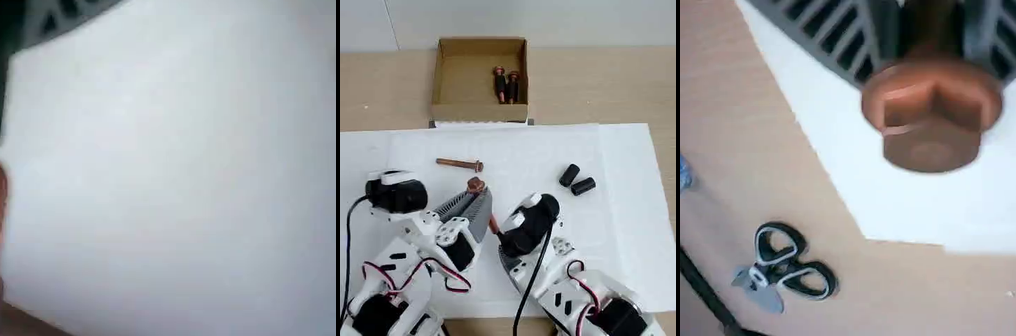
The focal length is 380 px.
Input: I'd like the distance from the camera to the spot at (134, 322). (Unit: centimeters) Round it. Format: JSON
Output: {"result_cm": 22}
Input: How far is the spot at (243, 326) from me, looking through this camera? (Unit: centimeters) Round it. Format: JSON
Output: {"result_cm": 22}
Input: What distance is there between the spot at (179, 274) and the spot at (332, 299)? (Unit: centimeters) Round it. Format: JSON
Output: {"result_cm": 8}
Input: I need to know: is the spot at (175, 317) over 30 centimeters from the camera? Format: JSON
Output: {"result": false}
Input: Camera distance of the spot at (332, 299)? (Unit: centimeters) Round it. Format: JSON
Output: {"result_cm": 22}
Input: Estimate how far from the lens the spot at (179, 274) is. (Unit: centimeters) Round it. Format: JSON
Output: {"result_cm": 21}
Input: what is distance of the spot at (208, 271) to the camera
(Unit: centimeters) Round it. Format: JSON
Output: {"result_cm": 22}
